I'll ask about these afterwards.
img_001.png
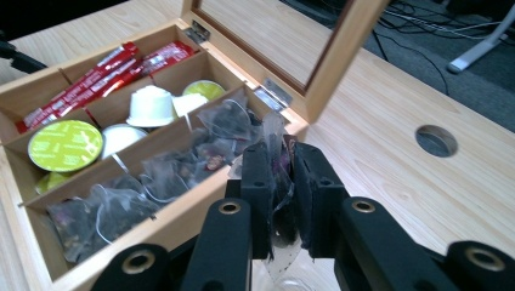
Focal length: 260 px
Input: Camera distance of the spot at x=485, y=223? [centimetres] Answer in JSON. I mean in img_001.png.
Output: {"estimate_cm": 26.3}
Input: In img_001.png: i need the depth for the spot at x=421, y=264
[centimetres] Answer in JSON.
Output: {"estimate_cm": 5.0}
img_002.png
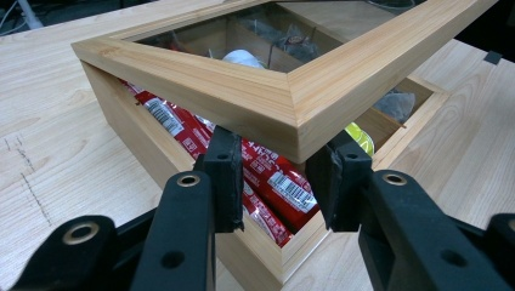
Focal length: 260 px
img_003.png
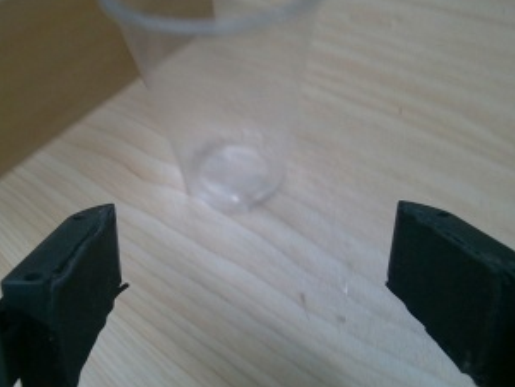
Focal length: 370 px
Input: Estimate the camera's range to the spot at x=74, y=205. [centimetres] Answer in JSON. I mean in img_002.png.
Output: {"estimate_cm": 20.8}
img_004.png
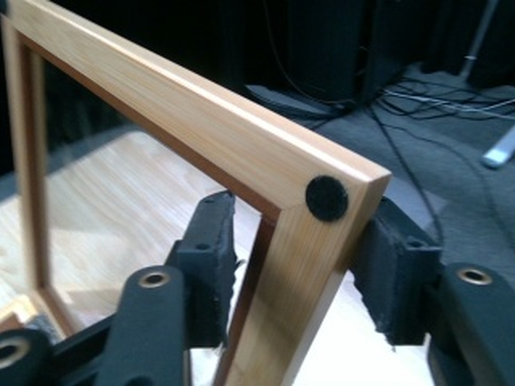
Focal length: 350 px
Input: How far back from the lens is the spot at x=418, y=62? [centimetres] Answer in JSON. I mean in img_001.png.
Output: {"estimate_cm": 141.2}
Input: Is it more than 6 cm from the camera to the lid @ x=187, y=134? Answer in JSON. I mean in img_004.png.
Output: {"estimate": true}
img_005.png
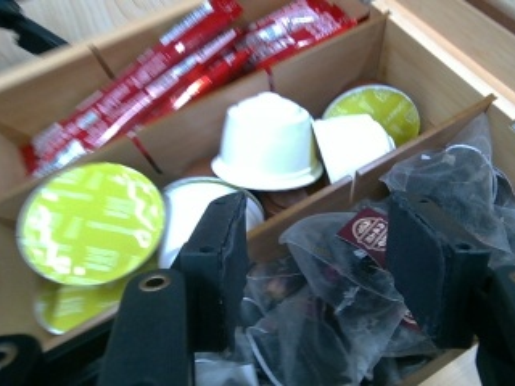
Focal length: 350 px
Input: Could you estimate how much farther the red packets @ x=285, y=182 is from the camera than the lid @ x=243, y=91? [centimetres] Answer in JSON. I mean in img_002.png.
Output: {"estimate_cm": 9.0}
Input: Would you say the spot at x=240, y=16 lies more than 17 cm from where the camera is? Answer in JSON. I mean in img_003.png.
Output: {"estimate": true}
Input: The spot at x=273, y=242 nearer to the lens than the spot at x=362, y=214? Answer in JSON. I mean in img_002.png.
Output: {"estimate": false}
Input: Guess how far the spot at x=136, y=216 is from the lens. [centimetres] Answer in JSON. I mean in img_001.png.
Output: {"estimate_cm": 19.6}
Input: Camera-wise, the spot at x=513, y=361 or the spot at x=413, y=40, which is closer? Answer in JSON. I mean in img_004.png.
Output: {"estimate": "spot at x=513, y=361"}
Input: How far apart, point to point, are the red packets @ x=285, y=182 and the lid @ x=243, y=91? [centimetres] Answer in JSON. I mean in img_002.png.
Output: {"estimate_cm": 10.2}
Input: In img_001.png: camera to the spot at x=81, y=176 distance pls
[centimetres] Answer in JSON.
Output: {"estimate_cm": 20.5}
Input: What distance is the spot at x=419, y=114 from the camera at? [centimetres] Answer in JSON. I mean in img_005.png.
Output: {"estimate_cm": 17.2}
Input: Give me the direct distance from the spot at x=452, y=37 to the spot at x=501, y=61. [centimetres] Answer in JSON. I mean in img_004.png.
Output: {"estimate_cm": 25.6}
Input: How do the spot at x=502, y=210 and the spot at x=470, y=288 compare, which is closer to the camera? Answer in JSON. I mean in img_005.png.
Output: {"estimate": "spot at x=470, y=288"}
